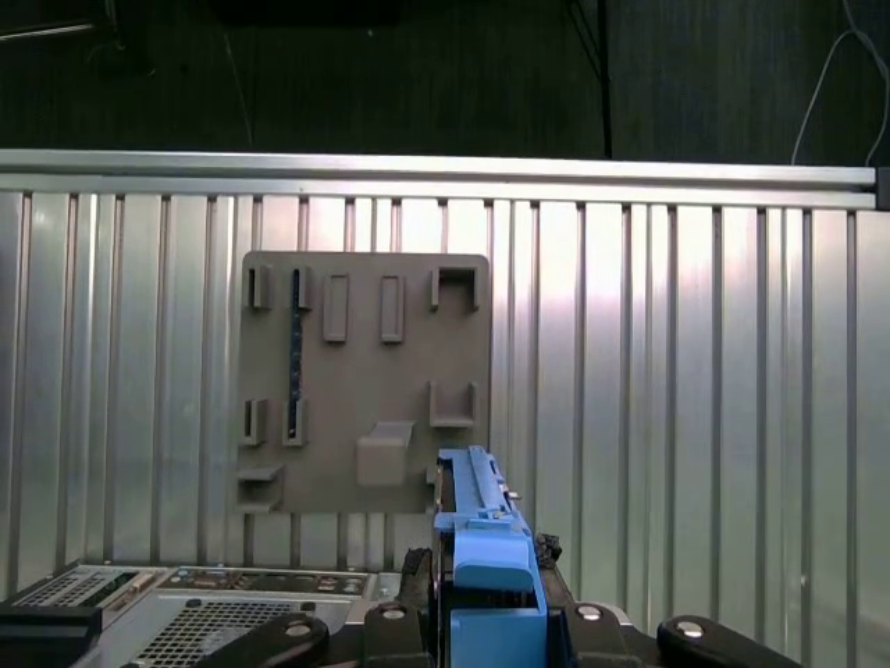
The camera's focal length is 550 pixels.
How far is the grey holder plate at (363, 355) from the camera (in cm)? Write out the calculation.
Physical span ≈ 21.4 cm
Edge pixels: (362, 511), (365, 255)
Span in pixels = √((365 - 362)² + (511 - 255)²) = 256 px
Distance from the camera = focal length · physical span / span in pixels = 550 · 21.4 / 256 = 46.0 cm
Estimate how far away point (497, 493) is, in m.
0.17
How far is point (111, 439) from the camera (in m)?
0.46
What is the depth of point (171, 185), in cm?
46.7
